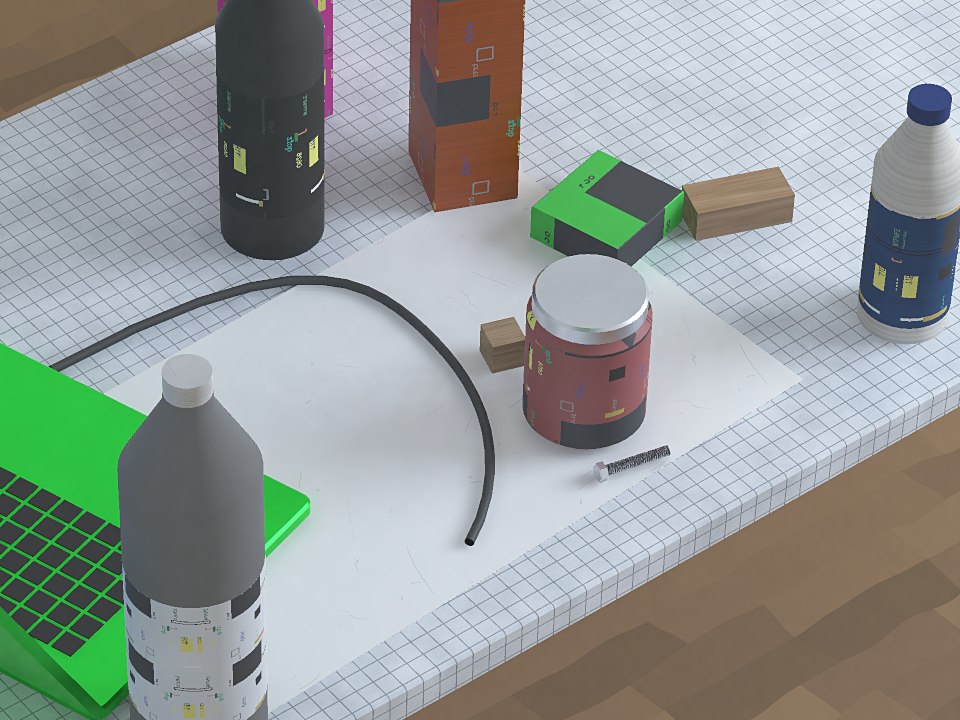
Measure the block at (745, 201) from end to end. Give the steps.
True size ≈ 8.2 cm
Endpoints: (682, 214), (793, 192)
Apparent size = √((793 - 682)² + (214 - 192)²) = 113 px
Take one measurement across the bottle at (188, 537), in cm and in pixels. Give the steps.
True size ≈ 8.6 cm
Endpoints: (121, 538), (264, 536)
Apparent size = √((264 - 121)² + (538 - 536)²) = 143 px
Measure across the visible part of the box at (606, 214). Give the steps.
True size ≈ 8.7 cm
Endpoints: (553, 188), (660, 240)
Apparent size = √((660 - 553)² + (240 - 188)²) = 119 px
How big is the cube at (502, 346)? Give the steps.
True size ≈ 3.4 cm
Endpoints: (497, 321), (508, 369)
Apparent size = √((508 - 497)² + (369 - 321)²) = 49 px
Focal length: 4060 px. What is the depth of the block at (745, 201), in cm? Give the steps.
Distance = focal length × true size / apparent size = 4060 × 8.2 / 113 = 294.6 cm
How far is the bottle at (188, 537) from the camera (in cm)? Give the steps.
Distance = focal length × true size / apparent size = 4060 × 8.6 / 143 = 244.2 cm
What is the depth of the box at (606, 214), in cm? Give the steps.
Distance = focal length × true size / apparent size = 4060 × 8.7 / 119 = 296.8 cm
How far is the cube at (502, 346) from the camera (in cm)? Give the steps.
Distance = focal length × true size / apparent size = 4060 × 3.4 / 49 = 281.7 cm
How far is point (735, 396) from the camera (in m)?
2.841
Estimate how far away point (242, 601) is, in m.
2.480
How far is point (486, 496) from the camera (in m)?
2.752
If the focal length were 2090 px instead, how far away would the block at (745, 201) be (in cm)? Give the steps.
Distance = focal length × true size / apparent size = 2090 × 8.2 / 113 = 151.7 cm
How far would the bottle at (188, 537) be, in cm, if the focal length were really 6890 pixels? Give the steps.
Distance = focal length × true size / apparent size = 6890 × 8.6 / 143 = 414.4 cm
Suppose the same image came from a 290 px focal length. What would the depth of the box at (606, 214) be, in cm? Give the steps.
Distance = focal length × true size / apparent size = 290 × 8.7 / 119 = 21.2 cm
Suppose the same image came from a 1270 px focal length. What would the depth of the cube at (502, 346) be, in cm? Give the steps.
Distance = focal length × true size / apparent size = 1270 × 3.4 / 49 = 88.1 cm
